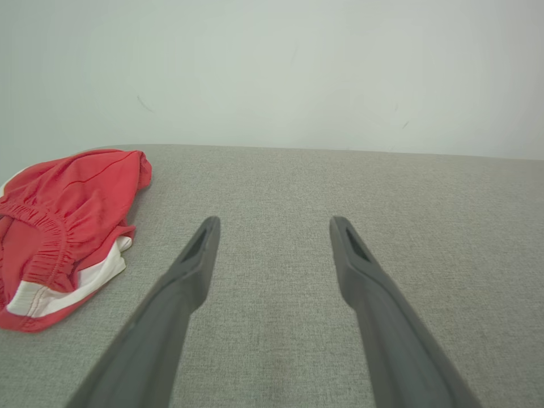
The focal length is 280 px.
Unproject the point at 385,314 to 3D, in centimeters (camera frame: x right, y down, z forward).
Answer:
(2.7, 2.7, 6.7)

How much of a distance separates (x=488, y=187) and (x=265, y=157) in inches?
12.03

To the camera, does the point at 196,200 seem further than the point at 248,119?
No

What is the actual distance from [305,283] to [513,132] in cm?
67.8

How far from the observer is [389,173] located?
14.88 inches

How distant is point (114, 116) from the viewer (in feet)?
1.835

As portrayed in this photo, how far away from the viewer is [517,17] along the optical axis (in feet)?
1.543

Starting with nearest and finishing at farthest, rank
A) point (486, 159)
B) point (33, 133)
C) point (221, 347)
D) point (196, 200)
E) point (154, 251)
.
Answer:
point (221, 347) < point (154, 251) < point (196, 200) < point (486, 159) < point (33, 133)

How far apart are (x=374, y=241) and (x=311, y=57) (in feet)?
1.294

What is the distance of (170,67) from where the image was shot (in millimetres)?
509

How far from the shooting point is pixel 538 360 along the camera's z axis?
0.190m

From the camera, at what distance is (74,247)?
201mm

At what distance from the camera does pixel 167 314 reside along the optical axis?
68 millimetres

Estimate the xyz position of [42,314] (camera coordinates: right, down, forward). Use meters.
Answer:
(-0.158, 0.076, 0.184)

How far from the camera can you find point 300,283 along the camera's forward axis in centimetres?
22.5

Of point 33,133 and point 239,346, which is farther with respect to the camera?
point 33,133

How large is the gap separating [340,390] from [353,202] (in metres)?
0.188

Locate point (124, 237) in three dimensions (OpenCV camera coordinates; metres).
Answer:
(-0.129, 0.029, 0.240)

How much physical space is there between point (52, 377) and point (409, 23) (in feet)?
2.160

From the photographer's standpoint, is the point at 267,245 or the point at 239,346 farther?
the point at 267,245

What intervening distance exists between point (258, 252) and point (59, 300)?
150 mm

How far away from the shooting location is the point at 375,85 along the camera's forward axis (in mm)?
537

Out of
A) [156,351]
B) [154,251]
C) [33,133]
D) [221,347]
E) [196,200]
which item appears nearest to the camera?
[156,351]
